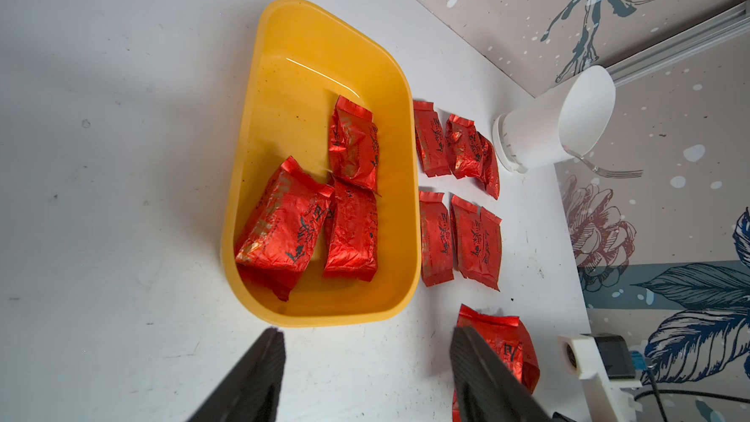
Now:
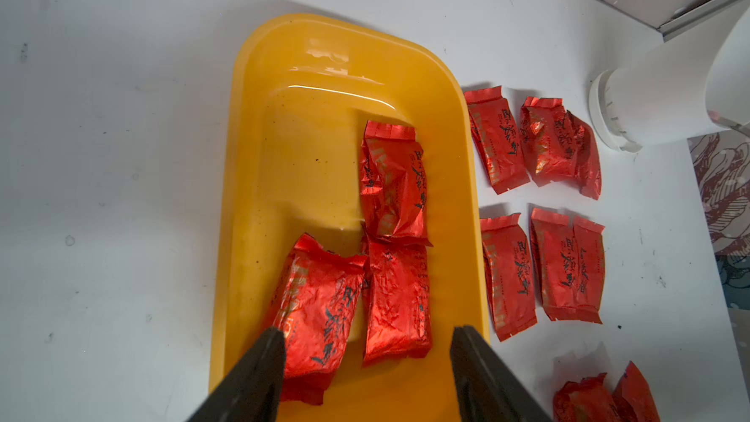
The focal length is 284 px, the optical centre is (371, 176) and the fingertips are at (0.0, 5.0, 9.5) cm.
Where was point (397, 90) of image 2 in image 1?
[362, 82]
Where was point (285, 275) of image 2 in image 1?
[270, 187]
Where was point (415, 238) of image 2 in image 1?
[369, 188]
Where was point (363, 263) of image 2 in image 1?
[330, 194]
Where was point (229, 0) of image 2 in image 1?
out of view
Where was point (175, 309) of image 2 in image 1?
[170, 201]
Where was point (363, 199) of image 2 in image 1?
[330, 154]
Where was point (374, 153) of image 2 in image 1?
[342, 119]
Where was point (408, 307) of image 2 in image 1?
[362, 232]
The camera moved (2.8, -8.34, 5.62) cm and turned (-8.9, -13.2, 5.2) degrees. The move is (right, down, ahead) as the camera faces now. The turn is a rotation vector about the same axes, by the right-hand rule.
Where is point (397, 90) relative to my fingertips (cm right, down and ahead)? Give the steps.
Same point in image 1: (362, 82)
Lens distortion: small
Corrected for the turn = (362, 82) rotated by (8.9, 13.2, -5.2) degrees = (418, 26)
Disparity in y = 26 − 90 = -64 px
Pixels from centre = 26 − 176 = -150 px
Depth = (focal length × move down − pixels from centre × move ahead) / disparity = (284 × (-8.34) − (-150) × 5.62) / (-64) = (-2368.56 − (-843)) / (-64) = -1525.56 / (-64) = 23.8 cm
Right of the camera ≈ 2.2 cm
Down from the camera ≈ -6.8 cm
Offset = (right, down, depth) − fingertips = (2.2, -6.8, 23.8) − (0.0, 5.0, 9.5) = (2.2, -11.8, 14.3) cm
Is that point where the fingertips would close? no
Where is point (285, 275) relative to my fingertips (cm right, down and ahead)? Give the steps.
Same point in image 1: (270, 187)
Lens distortion: small
Corrected for the turn = (270, 187) rotated by (8.9, 13.2, -5.2) degrees = (338, 149)
Disparity in y = 149 − 275 = -126 px
Pixels from centre = 149 − 176 = -27 px
Depth = (focal length × move down − pixels from centre × move ahead) / disparity = (284 × (-8.34) − (-27) × 5.62) / (-126) = (-2368.56 − (-151.74)) / (-126) = -2216.82 / (-126) = 17.6 cm
Right of the camera ≈ -5.3 cm
Down from the camera ≈ 5.7 cm
Offset = (right, down, depth) − fingertips = (-5.3, 5.7, 17.6) − (0.0, 5.0, 9.5) = (-5.3, 0.7, 8.1) cm
Is that point where the fingertips would close? no
